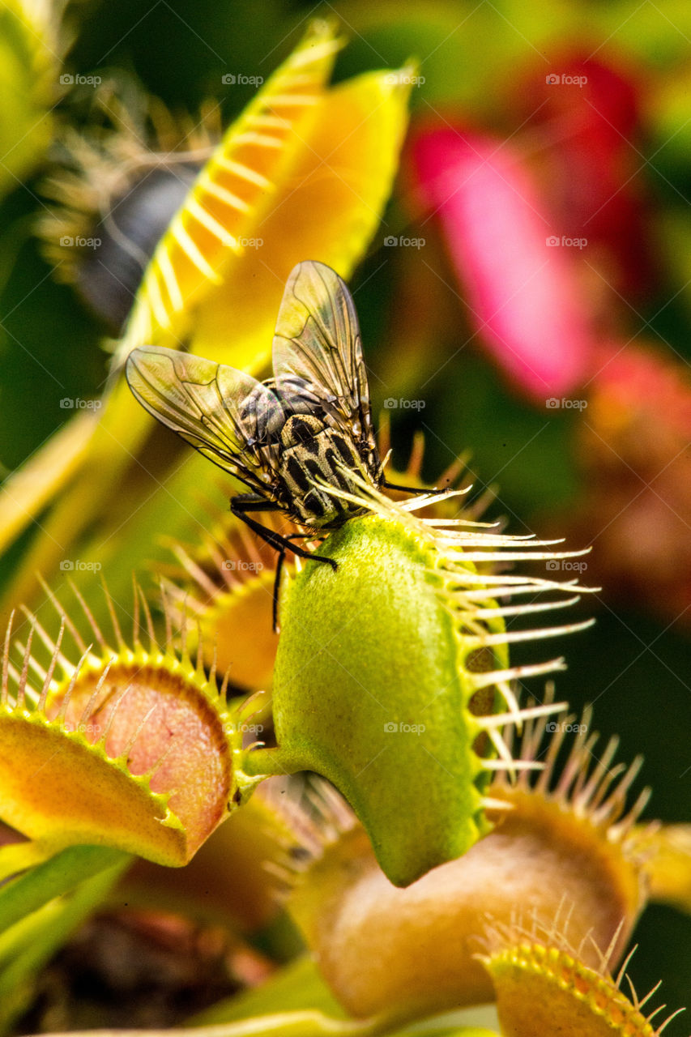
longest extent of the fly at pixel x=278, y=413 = 0.7 inches
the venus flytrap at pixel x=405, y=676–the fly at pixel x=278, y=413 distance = 0.8 inches
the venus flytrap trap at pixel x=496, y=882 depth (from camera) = 3.4 inches
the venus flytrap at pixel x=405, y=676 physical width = 0.5 inches
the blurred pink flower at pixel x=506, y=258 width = 0.4 inches
